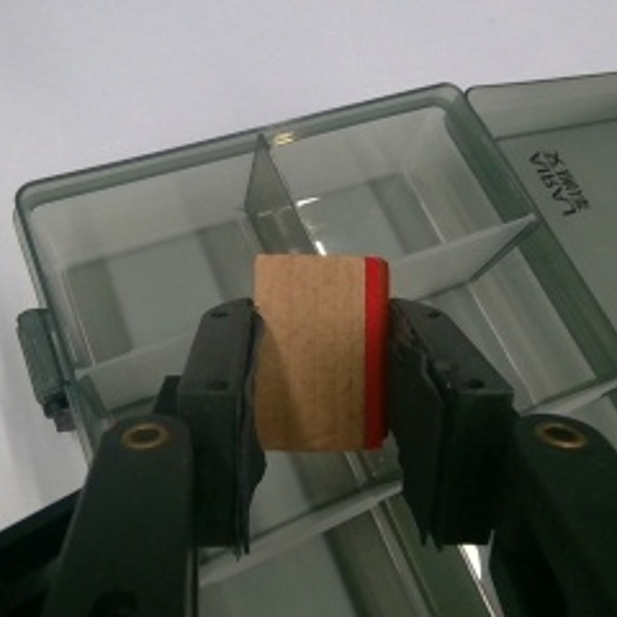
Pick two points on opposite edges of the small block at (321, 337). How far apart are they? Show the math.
True size: about 3.2 cm
Opposite edges: (321, 255), (321, 451)
Apparent size = 451 - 255 = 196 px
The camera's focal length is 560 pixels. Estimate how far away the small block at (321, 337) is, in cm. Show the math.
Distance = focal length * true size / apparent size = 560 * 3.2 / 196 = 9.1 cm
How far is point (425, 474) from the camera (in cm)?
7.7
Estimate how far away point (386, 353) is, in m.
0.093
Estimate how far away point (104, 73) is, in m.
0.201
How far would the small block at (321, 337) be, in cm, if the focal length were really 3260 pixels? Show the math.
Distance = focal length * true size / apparent size = 3260 * 3.2 / 196 = 53.2 cm
